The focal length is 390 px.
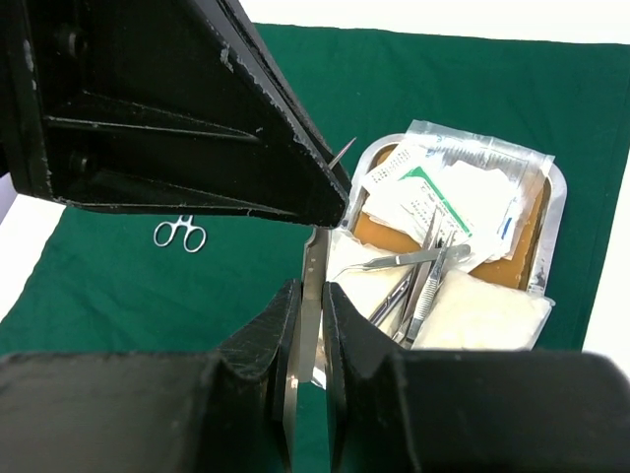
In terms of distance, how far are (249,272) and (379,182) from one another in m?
0.16

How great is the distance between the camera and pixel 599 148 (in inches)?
13.48

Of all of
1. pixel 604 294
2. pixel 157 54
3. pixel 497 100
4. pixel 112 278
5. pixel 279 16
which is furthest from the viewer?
pixel 279 16

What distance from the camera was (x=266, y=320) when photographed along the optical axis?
101 mm

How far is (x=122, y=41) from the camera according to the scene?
0.284 ft

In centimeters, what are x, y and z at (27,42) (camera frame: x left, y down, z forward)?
(5.5, -3.7, 7.4)

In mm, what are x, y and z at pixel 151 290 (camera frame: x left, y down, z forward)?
(184, 62, 438)

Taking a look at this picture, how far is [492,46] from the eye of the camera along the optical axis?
40.9cm

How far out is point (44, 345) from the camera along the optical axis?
0.46 meters

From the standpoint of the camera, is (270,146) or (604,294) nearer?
(270,146)

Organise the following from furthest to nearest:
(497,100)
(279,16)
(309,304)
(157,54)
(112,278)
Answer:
(279,16) → (112,278) → (497,100) → (309,304) → (157,54)

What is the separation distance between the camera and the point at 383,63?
44.6cm

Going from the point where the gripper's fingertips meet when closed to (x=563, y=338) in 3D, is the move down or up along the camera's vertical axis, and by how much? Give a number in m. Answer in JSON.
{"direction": "down", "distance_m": 0.063}

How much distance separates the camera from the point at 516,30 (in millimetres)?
412

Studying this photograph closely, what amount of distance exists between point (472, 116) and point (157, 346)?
0.41 metres

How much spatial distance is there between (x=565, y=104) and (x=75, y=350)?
1.905 ft

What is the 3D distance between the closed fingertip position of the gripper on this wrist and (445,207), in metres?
0.23

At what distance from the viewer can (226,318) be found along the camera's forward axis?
0.40 meters

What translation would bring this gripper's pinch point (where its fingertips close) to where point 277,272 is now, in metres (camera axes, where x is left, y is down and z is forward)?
(0.034, 0.019, 0.250)

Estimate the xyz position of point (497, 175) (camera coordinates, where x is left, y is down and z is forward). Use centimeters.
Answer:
(-16.2, -5.2, 33.8)

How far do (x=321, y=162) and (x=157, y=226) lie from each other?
1.328ft

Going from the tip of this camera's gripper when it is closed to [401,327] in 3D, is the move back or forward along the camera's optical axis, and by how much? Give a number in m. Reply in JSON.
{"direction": "forward", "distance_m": 0.183}

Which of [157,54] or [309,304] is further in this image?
[309,304]

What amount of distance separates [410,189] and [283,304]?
0.27 meters

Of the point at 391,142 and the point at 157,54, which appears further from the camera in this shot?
the point at 391,142

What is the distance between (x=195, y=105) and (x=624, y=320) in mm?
352

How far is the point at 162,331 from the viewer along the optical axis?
1.363 feet
